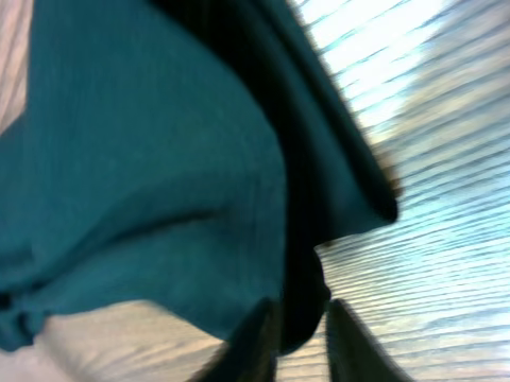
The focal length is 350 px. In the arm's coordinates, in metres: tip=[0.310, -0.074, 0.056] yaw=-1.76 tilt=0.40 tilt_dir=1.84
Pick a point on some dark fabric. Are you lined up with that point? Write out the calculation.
Dark fabric: at (180, 166)
Where the gripper would land: (354, 195)
Error right in the image: about -0.087 m
Error up in the image: about -0.003 m
Image right, in the arm's axes = (cos(yaw), sin(yaw)) = (cos(-1.76), sin(-1.76)) = (-0.188, -0.982)
Image up, in the arm's axes = (-sin(yaw), cos(yaw)) = (0.982, -0.188)
Move = error right * image right + error up * image up = -0.087 * (-0.188, -0.982) + (-0.003) * (0.982, -0.188) = (0.013, 0.086) m
Goal = tip + move = (0.310, -0.074) + (0.013, 0.086) = (0.323, 0.012) m
Length of the move = sqrt(0.013^2 + 0.086^2) = 0.087 m
Lined up (within 0.02 m)? 0.087 >= 0.02, so no
